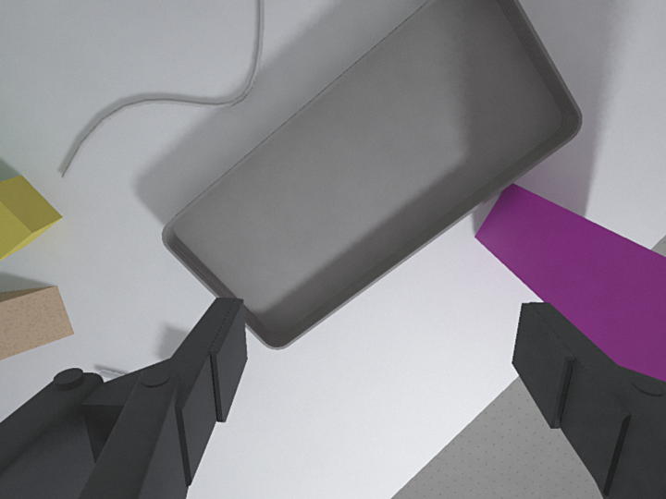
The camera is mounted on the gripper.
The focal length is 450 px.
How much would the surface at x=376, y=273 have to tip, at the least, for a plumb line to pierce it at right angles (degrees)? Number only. 89
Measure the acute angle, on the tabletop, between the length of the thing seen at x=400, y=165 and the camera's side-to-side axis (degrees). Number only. 39
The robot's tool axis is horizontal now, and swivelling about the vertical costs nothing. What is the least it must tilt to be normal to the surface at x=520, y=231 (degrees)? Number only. 0
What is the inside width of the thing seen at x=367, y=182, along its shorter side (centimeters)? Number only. 14
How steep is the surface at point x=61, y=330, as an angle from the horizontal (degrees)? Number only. 34
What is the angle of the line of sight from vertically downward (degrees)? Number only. 20
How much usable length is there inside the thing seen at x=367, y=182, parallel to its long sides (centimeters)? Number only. 30
